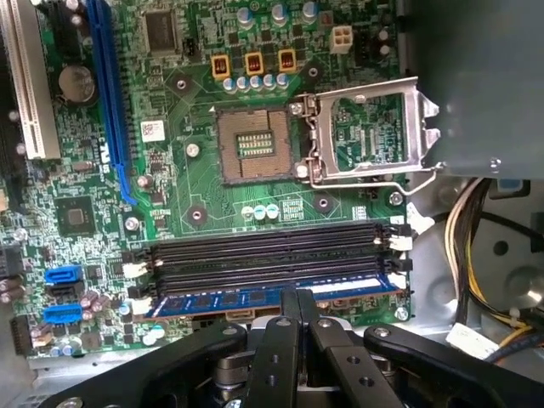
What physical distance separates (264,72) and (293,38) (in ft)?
0.08

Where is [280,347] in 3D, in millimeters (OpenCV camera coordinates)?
(2, 40, 96)

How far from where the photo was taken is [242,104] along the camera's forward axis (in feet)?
0.62

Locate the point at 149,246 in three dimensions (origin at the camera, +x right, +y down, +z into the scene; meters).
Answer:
(-0.073, 0.022, 0.198)

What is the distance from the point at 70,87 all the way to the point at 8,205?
0.08m

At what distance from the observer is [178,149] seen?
0.636ft

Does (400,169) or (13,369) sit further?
(13,369)

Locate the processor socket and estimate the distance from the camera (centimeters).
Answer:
[256, 144], 19.4 centimeters

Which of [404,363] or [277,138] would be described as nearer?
[404,363]

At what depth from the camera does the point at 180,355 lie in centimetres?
9.5

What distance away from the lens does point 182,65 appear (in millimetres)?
188

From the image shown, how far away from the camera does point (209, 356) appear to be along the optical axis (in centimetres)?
10.1

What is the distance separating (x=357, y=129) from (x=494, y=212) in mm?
105

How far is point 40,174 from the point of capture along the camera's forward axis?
0.622 ft

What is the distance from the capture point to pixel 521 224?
0.21 metres

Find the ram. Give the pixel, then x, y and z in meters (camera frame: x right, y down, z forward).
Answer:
(256, 299), at (-0.009, 0.050, 0.185)

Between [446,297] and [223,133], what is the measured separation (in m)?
0.18

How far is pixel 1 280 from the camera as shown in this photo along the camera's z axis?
0.626 ft

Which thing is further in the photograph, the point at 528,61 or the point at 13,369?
the point at 13,369
